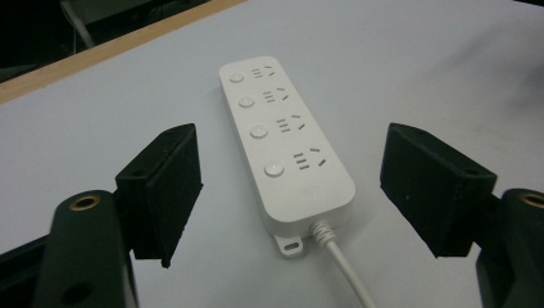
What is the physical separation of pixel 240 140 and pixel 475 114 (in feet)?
0.784

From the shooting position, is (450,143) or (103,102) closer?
(450,143)

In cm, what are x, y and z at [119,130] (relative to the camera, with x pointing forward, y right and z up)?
(30.0, -16.5, 2.6)

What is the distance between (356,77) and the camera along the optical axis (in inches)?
13.13

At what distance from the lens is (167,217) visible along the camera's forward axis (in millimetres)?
78

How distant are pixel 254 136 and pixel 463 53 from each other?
1.006 ft

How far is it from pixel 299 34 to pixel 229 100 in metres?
0.206

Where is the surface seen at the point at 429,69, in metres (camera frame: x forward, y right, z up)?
(0.336, 0.190, 0.102)

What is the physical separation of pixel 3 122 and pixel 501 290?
0.454m

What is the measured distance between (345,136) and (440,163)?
0.645 feet

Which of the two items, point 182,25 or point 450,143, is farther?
point 182,25

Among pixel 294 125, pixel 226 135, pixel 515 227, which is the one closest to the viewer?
pixel 515 227

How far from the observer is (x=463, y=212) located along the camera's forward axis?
7.5 centimetres

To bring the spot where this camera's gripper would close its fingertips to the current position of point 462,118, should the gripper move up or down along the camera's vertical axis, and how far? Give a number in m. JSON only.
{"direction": "up", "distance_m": 0.031}

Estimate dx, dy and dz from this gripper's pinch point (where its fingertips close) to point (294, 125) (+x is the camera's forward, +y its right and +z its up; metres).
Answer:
(0.136, 0.015, 0.021)

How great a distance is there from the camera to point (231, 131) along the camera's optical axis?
0.287 m

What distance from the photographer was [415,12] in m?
0.434

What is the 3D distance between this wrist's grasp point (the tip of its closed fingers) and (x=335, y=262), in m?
0.110

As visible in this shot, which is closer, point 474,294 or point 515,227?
point 515,227

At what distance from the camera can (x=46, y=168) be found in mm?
272

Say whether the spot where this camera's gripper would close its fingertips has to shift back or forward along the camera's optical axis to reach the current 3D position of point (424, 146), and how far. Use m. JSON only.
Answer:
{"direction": "back", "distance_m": 0.021}

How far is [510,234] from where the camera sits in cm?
6.2

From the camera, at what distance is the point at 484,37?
374 mm

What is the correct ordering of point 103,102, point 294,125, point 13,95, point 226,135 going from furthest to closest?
point 13,95 → point 103,102 → point 226,135 → point 294,125

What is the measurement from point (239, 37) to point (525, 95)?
359 millimetres

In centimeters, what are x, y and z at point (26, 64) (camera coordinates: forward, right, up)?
(149.5, -133.0, 48.4)

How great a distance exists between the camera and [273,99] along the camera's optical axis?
0.269 m
